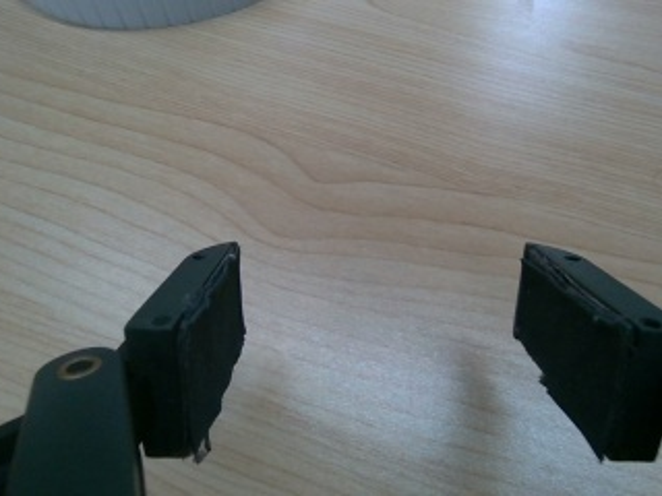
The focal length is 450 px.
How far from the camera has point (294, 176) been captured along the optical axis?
0.158 meters

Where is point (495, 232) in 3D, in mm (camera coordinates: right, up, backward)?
(53, 5, -144)

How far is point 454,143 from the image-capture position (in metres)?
0.164

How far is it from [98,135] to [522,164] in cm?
15.8

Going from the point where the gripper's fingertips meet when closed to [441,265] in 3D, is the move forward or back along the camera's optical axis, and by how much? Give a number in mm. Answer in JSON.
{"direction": "forward", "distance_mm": 26}

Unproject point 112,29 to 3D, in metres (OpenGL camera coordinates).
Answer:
(-0.100, 0.100, -0.207)

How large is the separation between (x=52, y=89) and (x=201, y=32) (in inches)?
2.65

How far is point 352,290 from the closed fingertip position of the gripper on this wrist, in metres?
0.024

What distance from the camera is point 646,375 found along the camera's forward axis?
65 mm

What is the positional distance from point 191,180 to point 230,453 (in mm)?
91

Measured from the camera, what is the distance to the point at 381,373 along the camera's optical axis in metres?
0.123

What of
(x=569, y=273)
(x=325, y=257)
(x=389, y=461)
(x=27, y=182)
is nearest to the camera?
(x=569, y=273)

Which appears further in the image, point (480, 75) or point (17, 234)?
point (480, 75)

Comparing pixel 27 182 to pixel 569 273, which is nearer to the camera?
pixel 569 273

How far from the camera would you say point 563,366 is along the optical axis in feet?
0.264

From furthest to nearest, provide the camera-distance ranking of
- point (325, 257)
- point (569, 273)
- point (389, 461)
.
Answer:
point (325, 257) > point (389, 461) > point (569, 273)

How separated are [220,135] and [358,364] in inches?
3.95

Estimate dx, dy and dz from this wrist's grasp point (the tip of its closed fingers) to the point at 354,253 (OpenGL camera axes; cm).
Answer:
(-0.4, 0.5, -3.0)

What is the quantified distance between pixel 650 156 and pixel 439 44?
0.094 meters

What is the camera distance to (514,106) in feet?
0.567

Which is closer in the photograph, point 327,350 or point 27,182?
point 327,350

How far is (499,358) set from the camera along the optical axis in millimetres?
123

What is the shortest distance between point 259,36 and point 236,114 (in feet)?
0.163

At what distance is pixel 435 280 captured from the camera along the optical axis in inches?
5.36

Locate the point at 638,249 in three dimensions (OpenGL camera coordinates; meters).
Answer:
(0.097, 0.000, -0.139)

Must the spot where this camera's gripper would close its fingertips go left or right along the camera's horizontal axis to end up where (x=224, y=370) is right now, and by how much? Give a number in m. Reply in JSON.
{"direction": "left", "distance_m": 0.031}

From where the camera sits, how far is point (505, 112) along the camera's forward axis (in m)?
0.171
